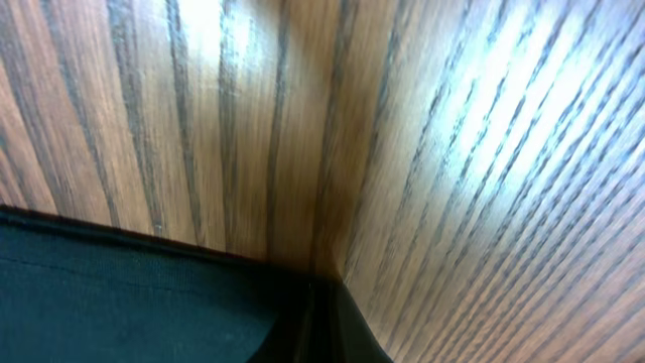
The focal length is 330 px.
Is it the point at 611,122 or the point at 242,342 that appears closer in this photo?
the point at 611,122

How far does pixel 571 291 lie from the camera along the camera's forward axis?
91 mm

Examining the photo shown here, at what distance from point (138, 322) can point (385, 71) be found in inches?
4.22

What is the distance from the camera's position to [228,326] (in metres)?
0.105

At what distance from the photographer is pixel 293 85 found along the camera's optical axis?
64mm

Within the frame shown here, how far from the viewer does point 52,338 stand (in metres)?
0.113

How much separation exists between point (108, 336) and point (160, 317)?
24 mm

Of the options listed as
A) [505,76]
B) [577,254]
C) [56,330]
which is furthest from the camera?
[56,330]

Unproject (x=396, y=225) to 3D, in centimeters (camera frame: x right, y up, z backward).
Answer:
(1.9, -1.1, -8.1)

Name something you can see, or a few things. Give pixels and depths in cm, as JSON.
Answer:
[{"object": "black cloth", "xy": [122, 292], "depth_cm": 9.8}]

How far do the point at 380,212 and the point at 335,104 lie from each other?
29mm

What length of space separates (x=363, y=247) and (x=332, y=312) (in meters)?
0.019

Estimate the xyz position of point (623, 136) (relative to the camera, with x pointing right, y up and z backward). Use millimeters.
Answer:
(62, 9, -66)

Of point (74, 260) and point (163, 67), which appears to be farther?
point (74, 260)

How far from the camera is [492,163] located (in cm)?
7.1

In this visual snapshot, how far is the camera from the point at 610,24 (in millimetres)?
56

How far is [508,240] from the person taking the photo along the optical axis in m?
0.082

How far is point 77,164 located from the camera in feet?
0.248
